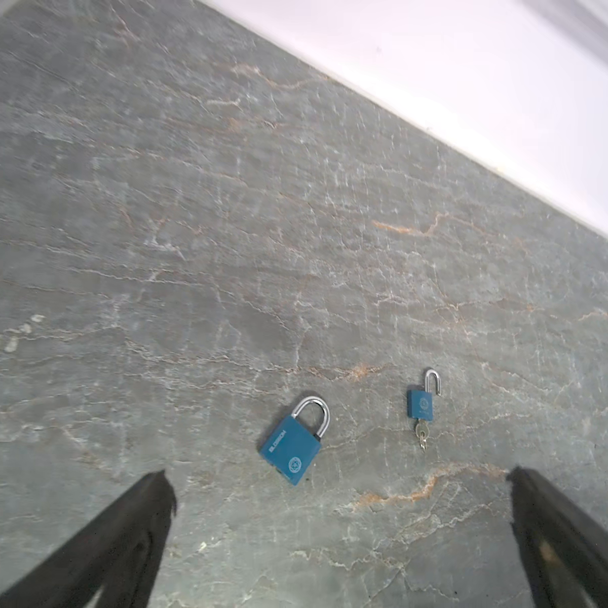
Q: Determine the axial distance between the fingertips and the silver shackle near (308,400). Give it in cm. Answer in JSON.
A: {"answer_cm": 16.3}
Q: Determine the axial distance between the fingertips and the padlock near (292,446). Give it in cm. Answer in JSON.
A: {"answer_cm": 12.9}
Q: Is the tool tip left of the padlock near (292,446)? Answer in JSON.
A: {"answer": false}
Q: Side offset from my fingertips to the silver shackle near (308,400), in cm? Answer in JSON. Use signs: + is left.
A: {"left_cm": 1.8}
